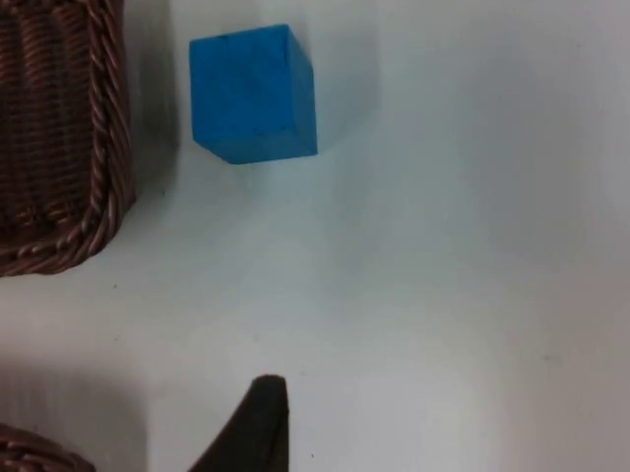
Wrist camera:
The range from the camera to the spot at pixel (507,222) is 11.4 inches.
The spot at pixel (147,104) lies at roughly 13.4 inches from the camera.
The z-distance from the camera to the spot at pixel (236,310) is 12.4 inches.
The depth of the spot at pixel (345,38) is 12.5 inches.
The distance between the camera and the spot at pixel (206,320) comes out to 12.5 inches.
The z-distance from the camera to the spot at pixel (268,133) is 10.6 inches.
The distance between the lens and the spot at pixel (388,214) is 11.9 inches.
